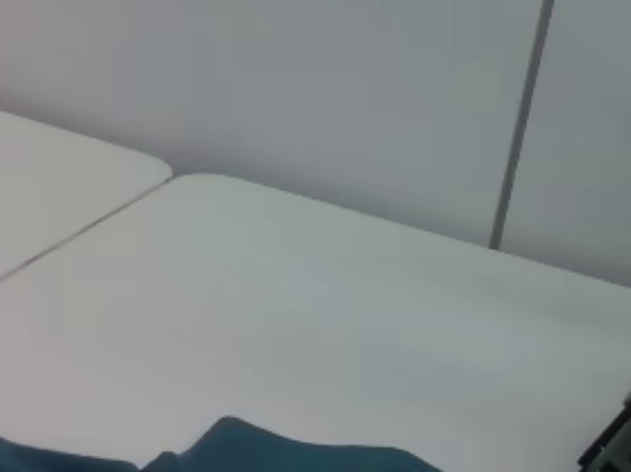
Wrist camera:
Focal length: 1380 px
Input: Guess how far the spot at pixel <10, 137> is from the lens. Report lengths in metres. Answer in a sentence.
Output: It's 0.834 meters away.
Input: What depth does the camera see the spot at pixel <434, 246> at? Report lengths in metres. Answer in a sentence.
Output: That's 0.780 meters.
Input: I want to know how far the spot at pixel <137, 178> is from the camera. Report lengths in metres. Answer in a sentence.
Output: The depth is 0.809 meters.
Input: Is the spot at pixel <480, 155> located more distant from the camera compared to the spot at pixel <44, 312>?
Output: Yes
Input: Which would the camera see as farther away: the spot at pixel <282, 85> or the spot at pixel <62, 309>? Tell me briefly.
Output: the spot at pixel <282, 85>
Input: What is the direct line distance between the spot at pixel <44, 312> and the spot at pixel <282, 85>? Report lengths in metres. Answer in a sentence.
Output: It comes to 0.244 meters.
